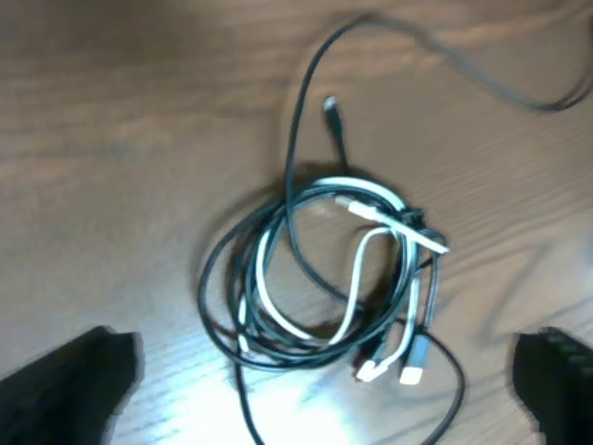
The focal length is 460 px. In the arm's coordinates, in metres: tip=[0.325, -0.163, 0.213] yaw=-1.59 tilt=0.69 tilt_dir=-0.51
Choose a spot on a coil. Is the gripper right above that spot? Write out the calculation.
Coil: pixel (324, 276)
Where the gripper would land: (207, 287)
Error right in the picture: about 0.084 m
Error up in the picture: about 0.006 m
Picture right, in the arm's axes = (cos(yaw), sin(yaw)) = (cos(-1.59), sin(-1.59)) = (-0.019, -1.000)
Picture up, in the arm's axes = (-sin(yaw), cos(yaw)) = (1.000, -0.019)
Move = error right * picture right + error up * picture up = 0.084 * (-0.019, -1.000) + 0.006 * (1.000, -0.019) = (0.004, -0.084) m
Goal = tip + move = (0.325, -0.163) + (0.004, -0.084) = (0.329, -0.247) m
Length of the move = sqrt(0.004^2 + (-0.084)^2) = 0.084 m
Lined up (within 0.02 m)? 0.084 >= 0.02, so no
